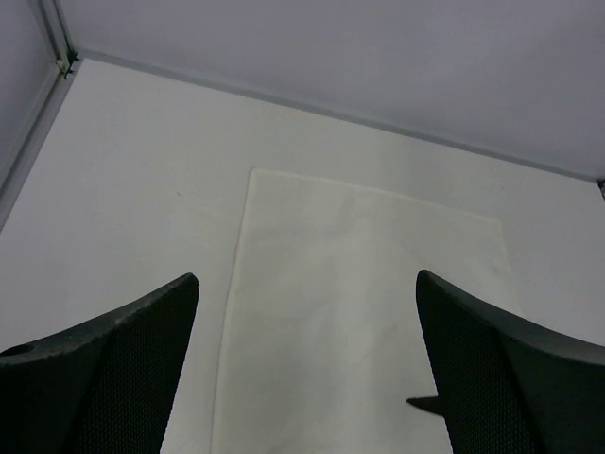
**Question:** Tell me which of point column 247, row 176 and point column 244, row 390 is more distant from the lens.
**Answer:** Point column 247, row 176

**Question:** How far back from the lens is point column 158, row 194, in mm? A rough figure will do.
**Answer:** 536 millimeters

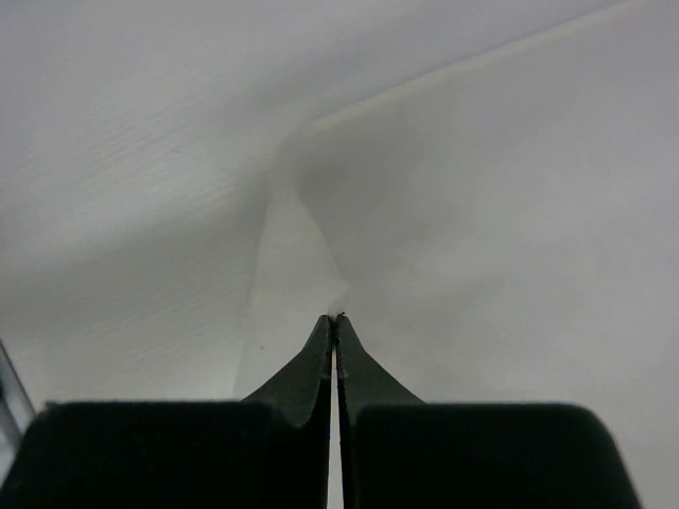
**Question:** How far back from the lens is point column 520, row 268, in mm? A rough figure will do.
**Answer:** 268 millimeters

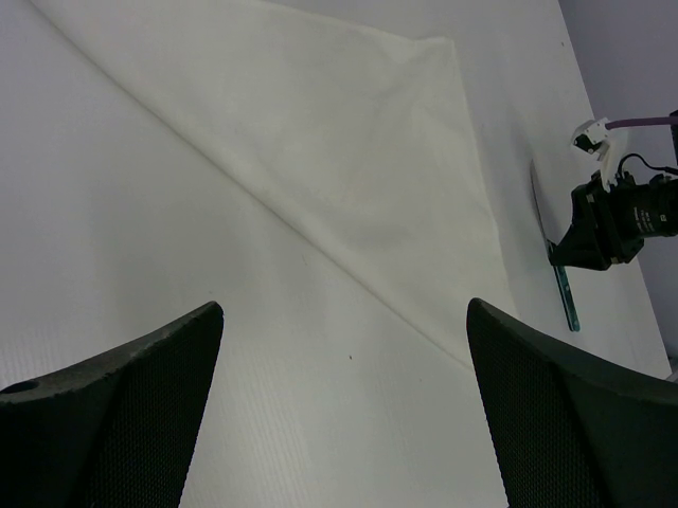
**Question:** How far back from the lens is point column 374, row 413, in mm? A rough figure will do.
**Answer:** 372 millimeters

